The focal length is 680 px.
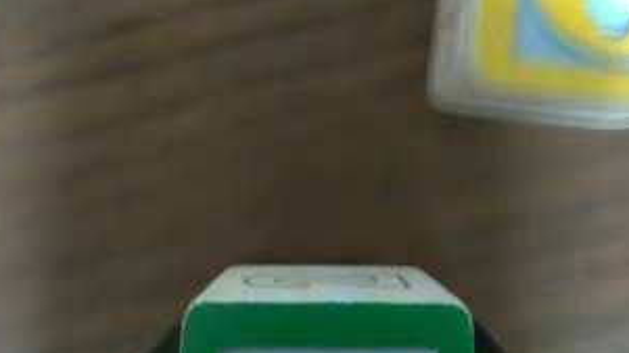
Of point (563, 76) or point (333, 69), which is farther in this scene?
point (333, 69)

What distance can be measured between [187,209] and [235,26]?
0.03 metres

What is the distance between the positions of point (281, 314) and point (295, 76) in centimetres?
4.4

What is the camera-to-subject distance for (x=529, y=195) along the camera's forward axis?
10.6cm

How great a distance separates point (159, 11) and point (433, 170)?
0.05 meters

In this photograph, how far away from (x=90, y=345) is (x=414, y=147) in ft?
0.19

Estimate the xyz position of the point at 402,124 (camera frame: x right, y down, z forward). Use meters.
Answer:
(0.014, -0.008, 0.105)

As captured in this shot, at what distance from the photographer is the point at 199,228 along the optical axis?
0.347ft

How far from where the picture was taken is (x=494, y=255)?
106mm

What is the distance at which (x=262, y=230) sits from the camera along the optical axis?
0.11 meters

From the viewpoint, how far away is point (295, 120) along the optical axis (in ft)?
0.34

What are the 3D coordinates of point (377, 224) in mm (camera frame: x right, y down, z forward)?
(10, 7, 106)

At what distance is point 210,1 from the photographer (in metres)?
0.10

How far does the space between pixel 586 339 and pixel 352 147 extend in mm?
47

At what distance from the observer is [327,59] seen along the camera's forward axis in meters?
0.10

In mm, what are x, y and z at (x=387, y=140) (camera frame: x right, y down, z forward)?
(11, -6, 105)

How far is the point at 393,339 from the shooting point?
73 mm

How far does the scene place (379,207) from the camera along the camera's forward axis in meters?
0.11

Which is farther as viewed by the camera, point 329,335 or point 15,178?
point 15,178

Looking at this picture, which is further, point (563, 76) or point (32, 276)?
point (32, 276)
